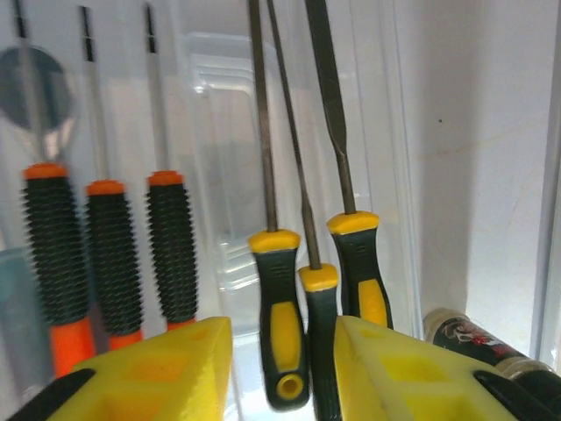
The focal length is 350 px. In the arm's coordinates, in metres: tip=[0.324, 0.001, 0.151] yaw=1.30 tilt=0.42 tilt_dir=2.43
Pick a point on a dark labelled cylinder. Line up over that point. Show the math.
Dark labelled cylinder: pixel (478, 344)
Going straight down, the gripper lands at: (273, 311)
Gap right in the picture: about 0.142 m
Gap up in the picture: about -0.059 m
Picture right, in the arm's axes = (cos(yaw), sin(yaw)) = (cos(1.30), sin(1.30)) = (0.267, 0.964)
Picture up, in the arm's axes = (-sin(yaw), cos(yaw)) = (-0.964, 0.267)
Move = gap right * picture right + gap up * picture up = 0.142 * (0.267, 0.964) + (-0.059) * (-0.964, 0.267) = (0.095, 0.121) m
New position = tip + move = (0.324, 0.001) + (0.095, 0.121) = (0.419, 0.122) m
Distance to move = sqrt(0.095^2 + 0.121^2) = 0.154 m
Lined up already (within 0.02 m)? 0.154 >= 0.02, so no
